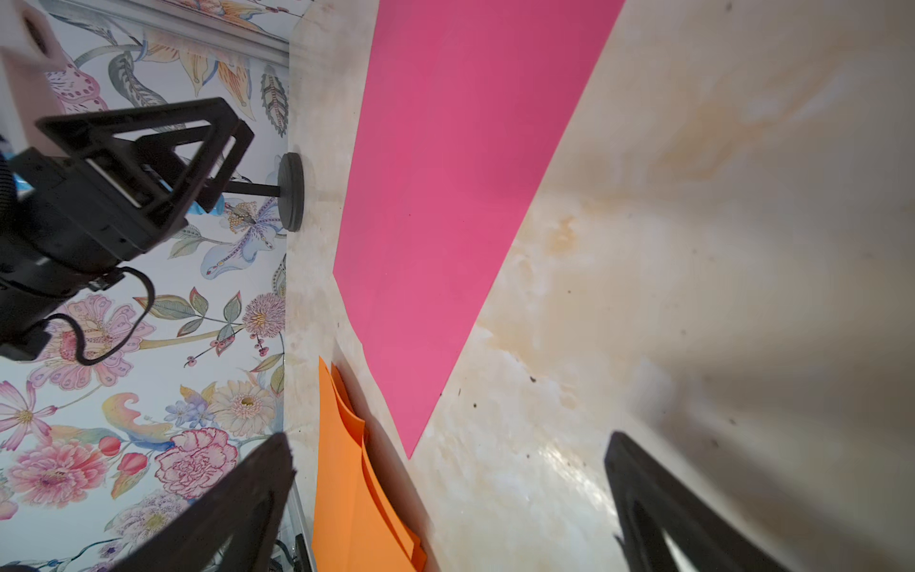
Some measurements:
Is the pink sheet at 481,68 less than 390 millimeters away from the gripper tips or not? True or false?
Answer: True
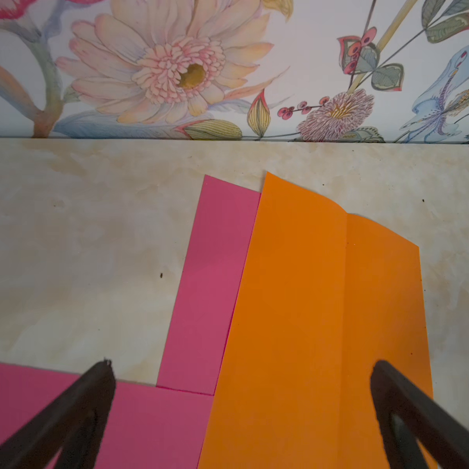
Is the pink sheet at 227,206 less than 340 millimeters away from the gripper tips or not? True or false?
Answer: True
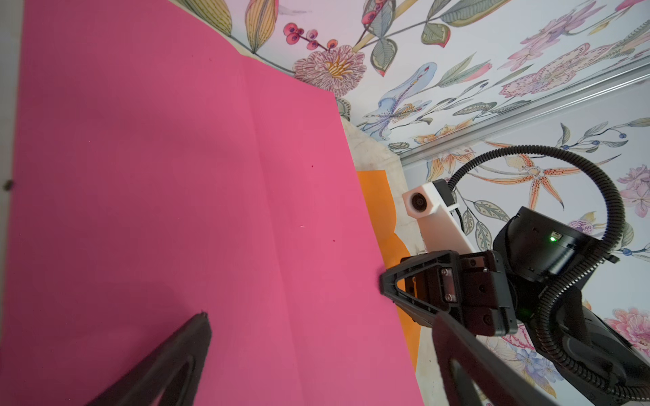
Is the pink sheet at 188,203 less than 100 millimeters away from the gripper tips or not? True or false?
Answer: True
